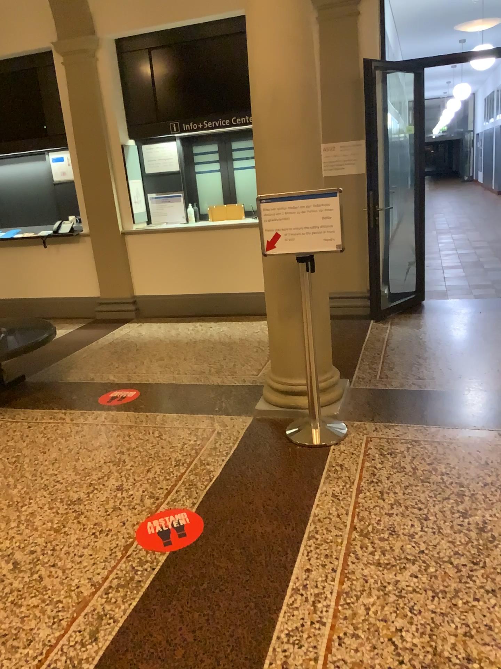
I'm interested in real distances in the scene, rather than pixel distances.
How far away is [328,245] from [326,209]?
7.3 inches

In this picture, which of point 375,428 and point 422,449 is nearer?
point 422,449

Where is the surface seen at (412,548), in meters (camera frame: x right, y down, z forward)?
(0.64, 0.87, 2.17)

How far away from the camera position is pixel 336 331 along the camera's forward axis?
4.95 m

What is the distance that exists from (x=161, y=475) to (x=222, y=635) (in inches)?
44.5

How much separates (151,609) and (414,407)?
2031 mm

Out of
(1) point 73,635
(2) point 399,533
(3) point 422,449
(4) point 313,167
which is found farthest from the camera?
(4) point 313,167

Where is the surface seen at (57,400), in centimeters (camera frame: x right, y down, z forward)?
(-141, 53, 409)

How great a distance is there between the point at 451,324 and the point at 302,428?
2374 mm

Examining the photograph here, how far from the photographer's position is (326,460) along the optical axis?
289 cm

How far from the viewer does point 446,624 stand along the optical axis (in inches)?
71.5

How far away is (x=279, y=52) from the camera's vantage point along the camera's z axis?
9.74ft

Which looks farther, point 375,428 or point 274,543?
point 375,428

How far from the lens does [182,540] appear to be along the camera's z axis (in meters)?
2.33

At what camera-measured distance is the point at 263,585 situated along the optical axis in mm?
2045

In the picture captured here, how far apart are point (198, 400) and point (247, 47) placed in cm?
222

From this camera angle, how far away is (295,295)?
3266 mm

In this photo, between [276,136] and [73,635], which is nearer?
[73,635]

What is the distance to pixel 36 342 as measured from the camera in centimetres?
416

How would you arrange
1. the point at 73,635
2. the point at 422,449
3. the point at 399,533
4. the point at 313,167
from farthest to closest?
the point at 313,167 → the point at 422,449 → the point at 399,533 → the point at 73,635

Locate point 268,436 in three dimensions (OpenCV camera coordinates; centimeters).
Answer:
(11, 63, 321)

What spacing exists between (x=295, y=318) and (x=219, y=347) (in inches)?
66.1

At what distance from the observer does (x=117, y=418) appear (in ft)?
12.0
